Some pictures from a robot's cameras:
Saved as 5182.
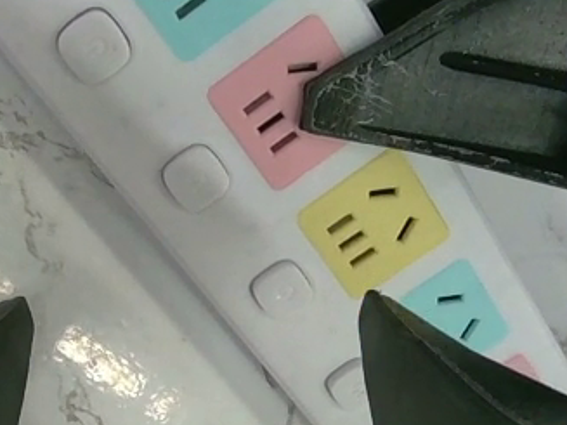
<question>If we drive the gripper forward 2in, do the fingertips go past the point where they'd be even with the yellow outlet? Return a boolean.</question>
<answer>true</answer>
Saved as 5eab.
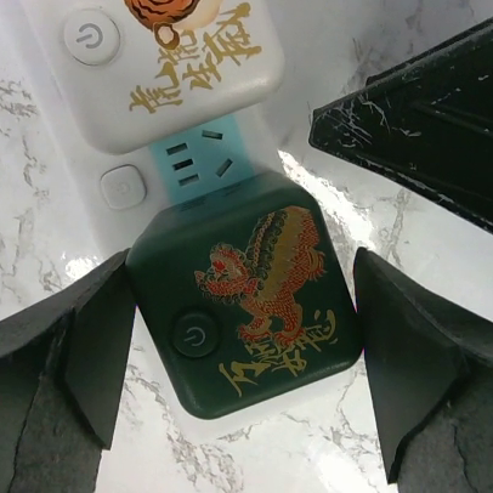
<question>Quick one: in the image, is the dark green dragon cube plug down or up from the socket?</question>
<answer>down</answer>
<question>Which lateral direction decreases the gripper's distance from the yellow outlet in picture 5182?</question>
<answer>right</answer>
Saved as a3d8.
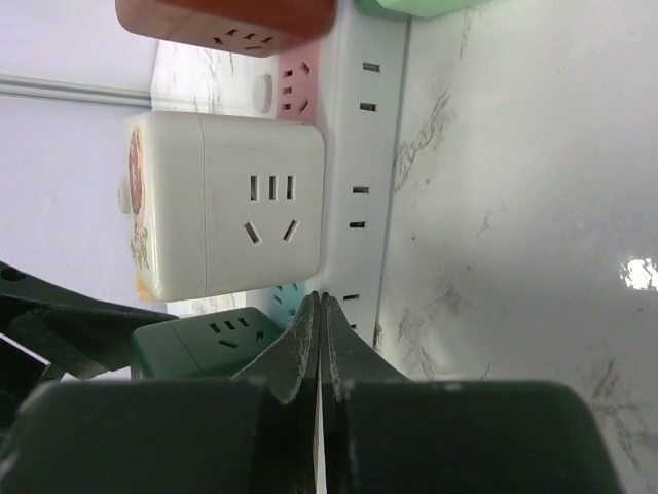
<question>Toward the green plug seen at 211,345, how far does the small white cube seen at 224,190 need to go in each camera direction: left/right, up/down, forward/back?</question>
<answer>0.5in to the left, then 2.2in down, then 1.1in forward</answer>
